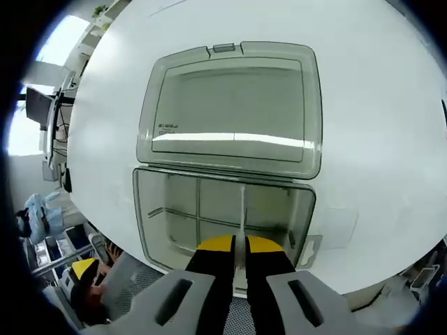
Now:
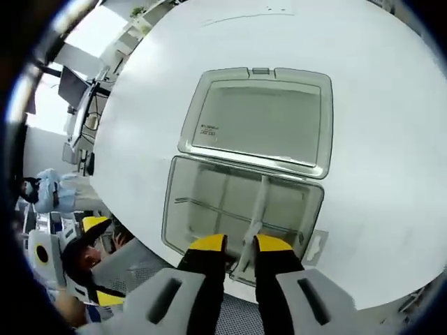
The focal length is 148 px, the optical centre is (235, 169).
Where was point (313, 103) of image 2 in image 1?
[294, 81]
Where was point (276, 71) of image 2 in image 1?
[243, 46]
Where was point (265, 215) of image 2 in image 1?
[247, 217]
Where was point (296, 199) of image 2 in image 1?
[280, 196]
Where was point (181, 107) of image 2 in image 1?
[139, 104]
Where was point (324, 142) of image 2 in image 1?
[311, 130]
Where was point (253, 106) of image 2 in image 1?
[218, 91]
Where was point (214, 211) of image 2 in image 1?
[192, 219]
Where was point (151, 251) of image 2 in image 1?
[142, 263]
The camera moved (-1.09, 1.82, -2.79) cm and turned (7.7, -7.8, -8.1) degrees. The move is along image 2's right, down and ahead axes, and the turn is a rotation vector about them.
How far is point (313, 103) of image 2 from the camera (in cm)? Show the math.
Match in image 1: (294, 81)
Lens distortion: too large to triangulate
Depth ≈ 13.3 cm
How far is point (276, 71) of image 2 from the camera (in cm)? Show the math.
Match in image 1: (243, 46)
Lens distortion: too large to triangulate
Depth ≈ 13.7 cm
